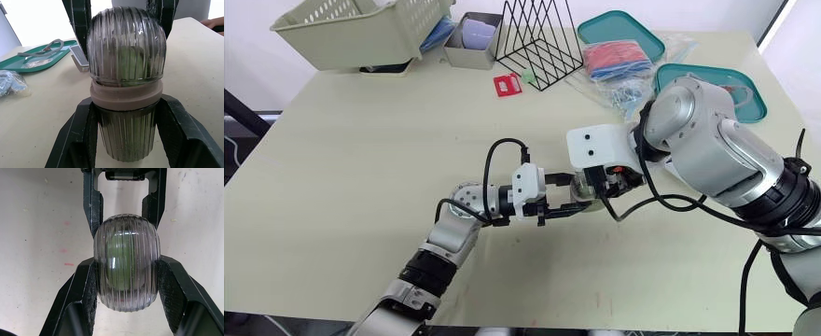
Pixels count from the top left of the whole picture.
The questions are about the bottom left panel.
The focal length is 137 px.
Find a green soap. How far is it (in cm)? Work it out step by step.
Location: (120, 259)
Endpoints: (119, 234), (119, 290)
Size in the image = 290 - 234 = 56 px
True size ≈ 3.4 cm
Distance from the camera = focal length * true size / size in the image = 137 * 3.4 / 56 = 8.3 cm
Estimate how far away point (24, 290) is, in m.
0.18
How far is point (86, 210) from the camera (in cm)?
10.7
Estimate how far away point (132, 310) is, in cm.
9.0
